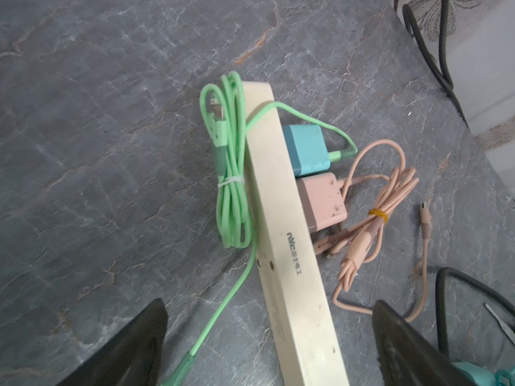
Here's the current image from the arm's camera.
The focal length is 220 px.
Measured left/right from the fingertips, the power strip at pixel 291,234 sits 1.2cm to the right.
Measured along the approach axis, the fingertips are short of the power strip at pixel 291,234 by 4.3cm.
